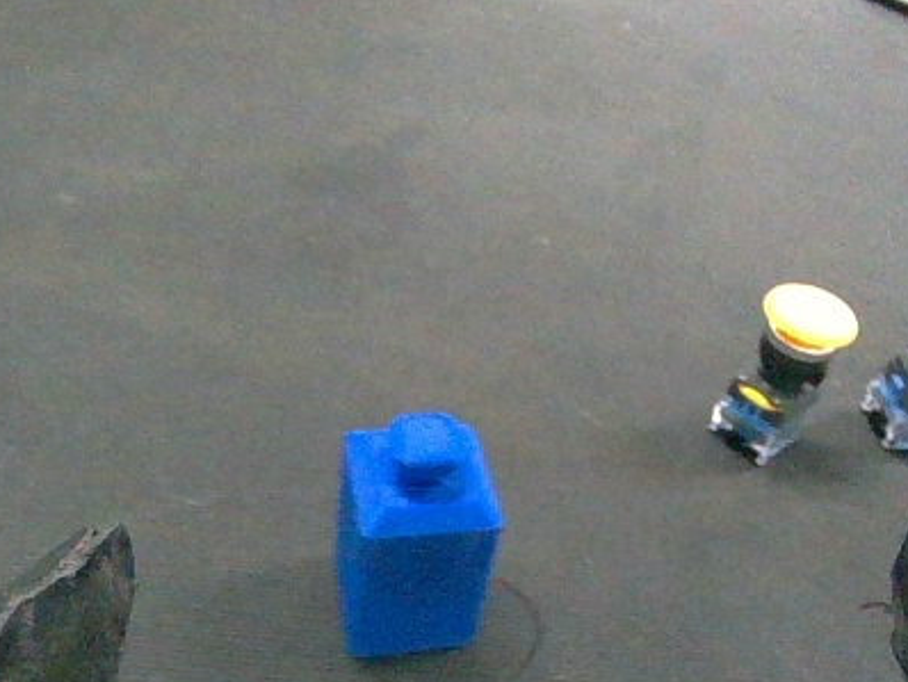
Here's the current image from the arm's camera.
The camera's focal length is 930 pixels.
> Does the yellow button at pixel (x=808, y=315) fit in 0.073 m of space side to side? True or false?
True.
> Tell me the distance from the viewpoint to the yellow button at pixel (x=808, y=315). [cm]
Approximately 38.9 cm.
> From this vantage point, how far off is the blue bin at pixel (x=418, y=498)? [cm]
Approximately 29.1 cm.
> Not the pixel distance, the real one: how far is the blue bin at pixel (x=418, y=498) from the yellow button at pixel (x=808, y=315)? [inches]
Approximately 7.9 in.
